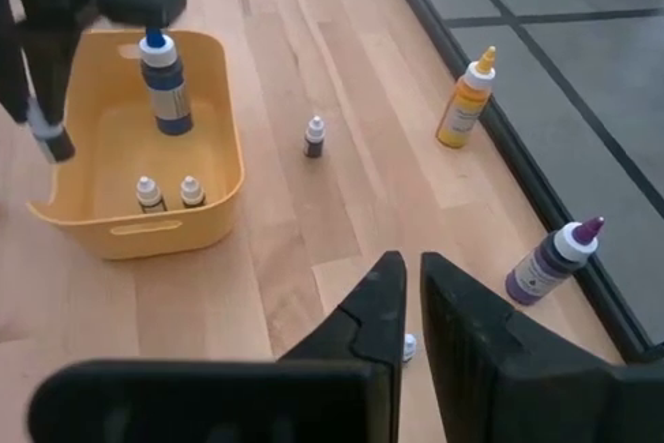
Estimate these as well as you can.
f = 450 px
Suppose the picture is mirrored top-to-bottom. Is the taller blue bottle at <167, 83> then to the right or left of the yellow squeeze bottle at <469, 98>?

left

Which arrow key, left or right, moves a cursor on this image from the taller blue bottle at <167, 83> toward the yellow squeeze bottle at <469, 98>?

right

